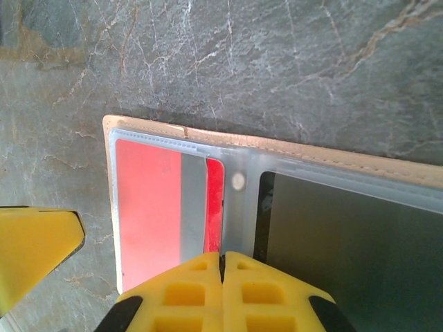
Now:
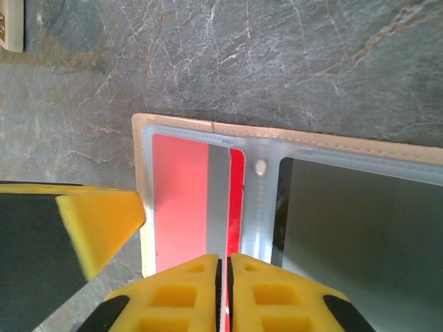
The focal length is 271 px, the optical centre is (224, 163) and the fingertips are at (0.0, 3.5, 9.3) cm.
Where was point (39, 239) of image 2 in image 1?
out of view
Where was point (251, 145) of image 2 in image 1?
[228, 156]
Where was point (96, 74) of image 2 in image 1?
[69, 72]
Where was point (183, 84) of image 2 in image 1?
[158, 86]
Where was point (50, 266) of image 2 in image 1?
out of view
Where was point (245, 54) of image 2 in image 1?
[226, 52]
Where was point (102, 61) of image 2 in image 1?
[74, 58]
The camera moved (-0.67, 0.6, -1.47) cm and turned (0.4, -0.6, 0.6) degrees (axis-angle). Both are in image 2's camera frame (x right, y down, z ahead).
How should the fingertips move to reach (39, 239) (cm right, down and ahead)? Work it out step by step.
Same point in image 1: out of view, so can't triangulate
Depth by eye ≈ 9.7 cm
Right of the camera = (x - centre x) * depth / focal length = (39 - 224) * 9.7 / 271 = -6.6 cm
Down from the camera = (y - centre y) * depth / focal length = (239 - 163) * 9.7 / 271 = 2.7 cm
Offset = (right, down, depth) - fingertips = (-6.6, 2.7, 9.7) - (0.0, 3.5, 9.3) = (-6.6, -0.8, 0.4) cm
If I closed now, would that point be between the fingertips? no
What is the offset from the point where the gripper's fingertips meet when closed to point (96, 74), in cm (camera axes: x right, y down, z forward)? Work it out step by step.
Same point in image 1: (69, 72)
Lens distortion: small
Corrected for the turn = (69, 72) rotated by (-0.4, 0.6, -0.6) degrees = (72, 76)
Disparity in x = 72 - 96 = -24 px
Pixels from centre = 72 - 224 = -152 px
Depth = (focal length * move right - pixels from centre * move ahead) / disparity = (271 * (-0.67) - (-152) * (-1.47)) / (-24) = (-181.57 - 223.44) / (-24) = -405.01 / (-24) = 16.9 cm
Right of the camera = (x - centre x) * depth / focal length = (96 - 224) * 16.9 / 271 = -8.0 cm
Down from the camera = (y - centre y) * depth / focal length = (74 - 163) * 16.9 / 271 = -5.6 cm
Offset = (right, down, depth) - fingertips = (-8.0, -5.6, 16.9) - (0.0, 3.5, 9.3) = (-8.0, -9.1, 7.6) cm
If I closed now, would that point be between the fingertips? no
